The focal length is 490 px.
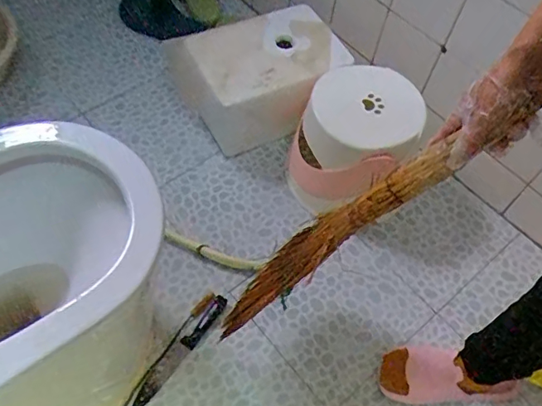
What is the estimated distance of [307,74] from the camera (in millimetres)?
1058

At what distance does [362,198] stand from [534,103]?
0.814 ft

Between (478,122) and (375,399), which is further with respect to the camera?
(375,399)

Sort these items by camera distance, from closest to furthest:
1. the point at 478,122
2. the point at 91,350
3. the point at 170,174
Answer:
the point at 478,122, the point at 91,350, the point at 170,174

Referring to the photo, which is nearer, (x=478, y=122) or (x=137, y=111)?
(x=478, y=122)

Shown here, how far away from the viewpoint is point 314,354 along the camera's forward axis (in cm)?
89.0

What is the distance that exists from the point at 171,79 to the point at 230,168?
0.253 meters

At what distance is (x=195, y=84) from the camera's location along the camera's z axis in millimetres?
1093

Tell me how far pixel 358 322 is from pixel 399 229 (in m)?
0.222

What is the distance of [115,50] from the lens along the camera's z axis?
1110 mm

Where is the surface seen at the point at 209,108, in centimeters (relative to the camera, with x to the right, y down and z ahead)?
(-13.9, -21.2, 111.5)

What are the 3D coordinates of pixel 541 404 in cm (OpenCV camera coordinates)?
(47.0, 35.1, 85.9)

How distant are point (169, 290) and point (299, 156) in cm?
39.1

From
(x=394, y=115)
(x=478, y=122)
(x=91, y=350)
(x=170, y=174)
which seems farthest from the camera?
(x=170, y=174)

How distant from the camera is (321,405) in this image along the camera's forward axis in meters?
0.844

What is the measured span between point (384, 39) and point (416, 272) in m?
0.500

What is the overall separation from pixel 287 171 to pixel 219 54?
0.927ft

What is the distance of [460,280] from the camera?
0.987 meters

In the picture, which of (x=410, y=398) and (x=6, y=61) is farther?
(x=6, y=61)

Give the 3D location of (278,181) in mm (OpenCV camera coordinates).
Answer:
(15, -47, 1057)

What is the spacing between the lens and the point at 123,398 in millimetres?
838

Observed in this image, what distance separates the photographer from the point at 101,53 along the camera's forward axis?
1.084 m

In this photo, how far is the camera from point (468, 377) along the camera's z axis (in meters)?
0.828
